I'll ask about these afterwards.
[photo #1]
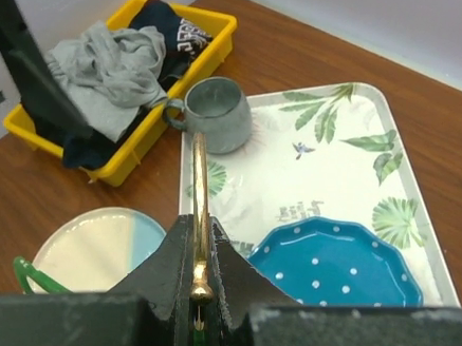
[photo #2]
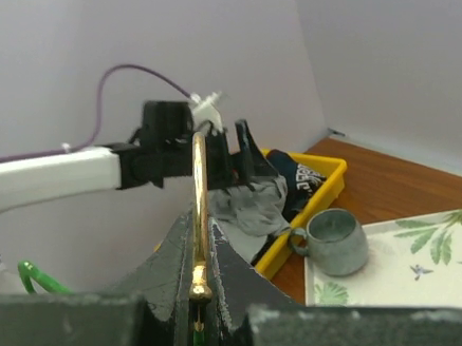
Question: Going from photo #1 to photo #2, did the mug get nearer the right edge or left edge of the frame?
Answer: right edge

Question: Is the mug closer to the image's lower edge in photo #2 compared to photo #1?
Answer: yes

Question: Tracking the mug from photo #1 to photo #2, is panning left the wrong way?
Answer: yes

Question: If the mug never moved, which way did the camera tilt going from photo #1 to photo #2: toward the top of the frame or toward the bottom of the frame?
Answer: toward the top of the frame

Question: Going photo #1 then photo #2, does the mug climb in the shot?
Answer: no

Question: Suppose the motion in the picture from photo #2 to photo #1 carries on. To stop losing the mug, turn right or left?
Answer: left

